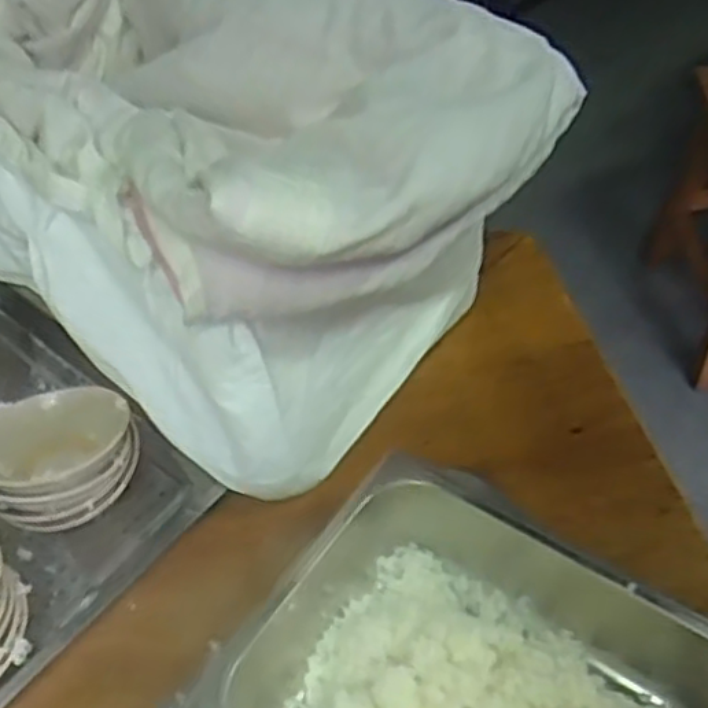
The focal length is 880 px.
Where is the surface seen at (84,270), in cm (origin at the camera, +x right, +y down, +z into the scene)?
(-21.6, -6.5, 69.8)

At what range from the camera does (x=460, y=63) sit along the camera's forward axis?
0.689 meters

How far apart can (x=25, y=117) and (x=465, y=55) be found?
0.355 meters

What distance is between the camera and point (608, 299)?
1979mm

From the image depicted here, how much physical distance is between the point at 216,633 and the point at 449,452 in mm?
276

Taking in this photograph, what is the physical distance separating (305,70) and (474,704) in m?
0.519

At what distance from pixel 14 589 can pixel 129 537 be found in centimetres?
12.7

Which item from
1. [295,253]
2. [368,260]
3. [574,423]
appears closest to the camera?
[295,253]

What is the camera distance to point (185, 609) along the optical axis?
75.1 cm

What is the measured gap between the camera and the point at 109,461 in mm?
749

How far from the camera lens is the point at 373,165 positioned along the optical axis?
590 mm

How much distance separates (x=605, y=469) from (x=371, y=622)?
10.72 inches

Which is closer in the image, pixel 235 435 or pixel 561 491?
pixel 235 435

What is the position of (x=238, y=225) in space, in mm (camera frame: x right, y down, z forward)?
(-66, -71, 502)

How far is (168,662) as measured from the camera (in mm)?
728

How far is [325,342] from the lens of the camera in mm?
743

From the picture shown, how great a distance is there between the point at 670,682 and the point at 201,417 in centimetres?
42.3

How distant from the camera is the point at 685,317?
196.5cm

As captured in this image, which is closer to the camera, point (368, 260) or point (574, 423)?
point (368, 260)

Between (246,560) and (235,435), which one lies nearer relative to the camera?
(235,435)

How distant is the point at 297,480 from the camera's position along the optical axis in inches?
30.67

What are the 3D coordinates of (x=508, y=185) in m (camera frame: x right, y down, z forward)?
(0.113, -0.123, 0.681)

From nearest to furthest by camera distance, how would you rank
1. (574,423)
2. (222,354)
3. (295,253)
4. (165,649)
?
(295,253) < (222,354) < (165,649) < (574,423)
